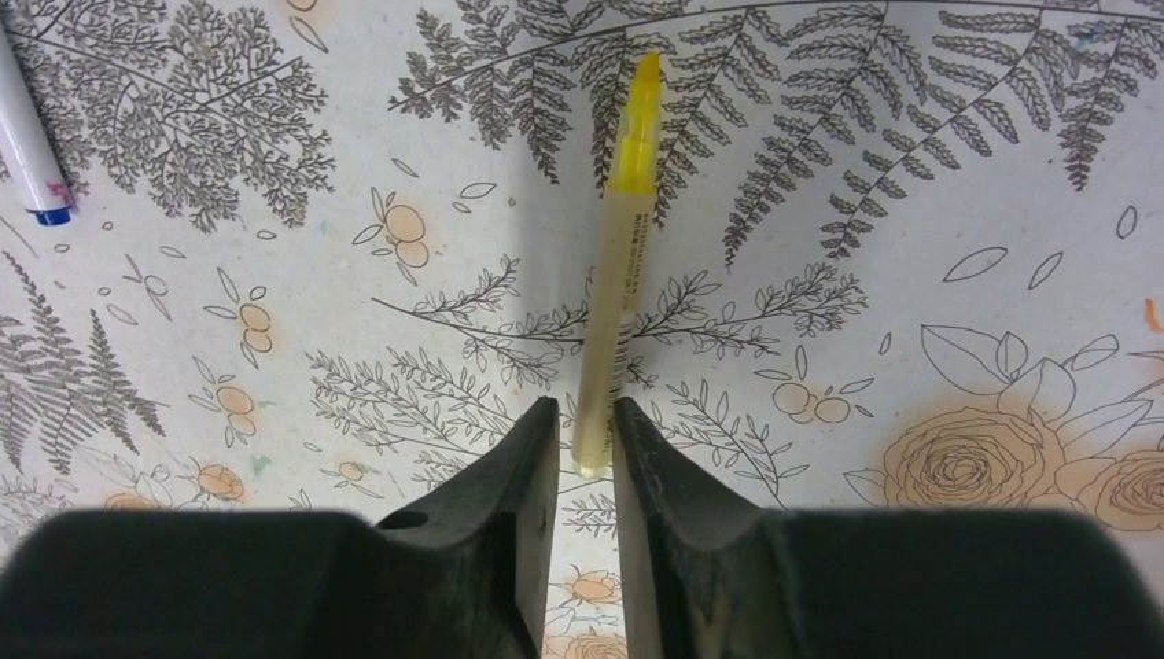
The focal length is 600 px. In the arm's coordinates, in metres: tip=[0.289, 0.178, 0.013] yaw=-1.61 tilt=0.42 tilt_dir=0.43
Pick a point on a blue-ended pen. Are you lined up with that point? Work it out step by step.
Blue-ended pen: pixel (30, 154)
Going straight down, the gripper lands at: (587, 400)
Offset right in the picture ≈ -0.142 m
Offset up in the picture ≈ 0.057 m
Picture right, in the arm's axes = (cos(yaw), sin(yaw)) = (cos(-1.61), sin(-1.61)) = (-0.039, -0.999)
Picture up, in the arm's axes = (-sin(yaw), cos(yaw)) = (0.999, -0.039)
Move = offset right × picture right + offset up × picture up = -0.142 × (-0.039, -0.999) + 0.057 × (0.999, -0.039) = (0.062, 0.140) m
Goal = tip + move = (0.289, 0.178) + (0.062, 0.140) = (0.351, 0.318) m
Distance to move = √(0.062² + 0.140²) = 0.153 m
Lined up (within 0.02 m)? 0.153 ≥ 0.02, so no
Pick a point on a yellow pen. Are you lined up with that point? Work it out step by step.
Yellow pen: pixel (627, 209)
Going straight down, the gripper lands at: (587, 400)
Offset right in the picture ≈ 0.009 m
Offset up in the picture ≈ 0.050 m
Picture right, in the arm's axes = (cos(yaw), sin(yaw)) = (cos(-1.61), sin(-1.61)) = (-0.039, -0.999)
Picture up, in the arm's axes = (-sin(yaw), cos(yaw)) = (0.999, -0.039)
Move = offset right × picture right + offset up × picture up = 0.009 × (-0.039, -0.999) + 0.050 × (0.999, -0.039) = (0.050, -0.011) m
Goal = tip + move = (0.289, 0.178) + (0.050, -0.011) = (0.339, 0.167) m
Distance to move = √(0.050² + (-0.011)²) = 0.051 m
Lined up (within 0.02 m)? 0.051 ≥ 0.02, so no
